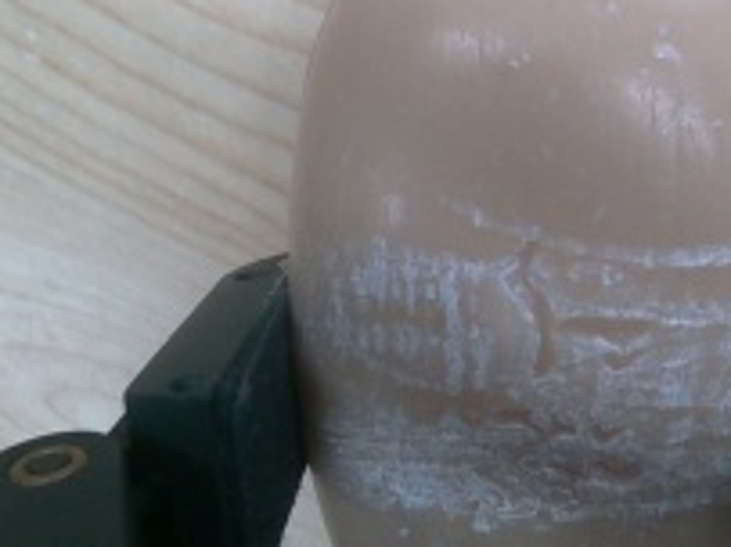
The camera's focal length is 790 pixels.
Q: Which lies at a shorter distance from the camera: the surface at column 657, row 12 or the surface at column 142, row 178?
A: The surface at column 657, row 12
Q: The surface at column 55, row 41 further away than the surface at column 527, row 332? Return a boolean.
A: True
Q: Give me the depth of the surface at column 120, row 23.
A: ~16.2 centimetres
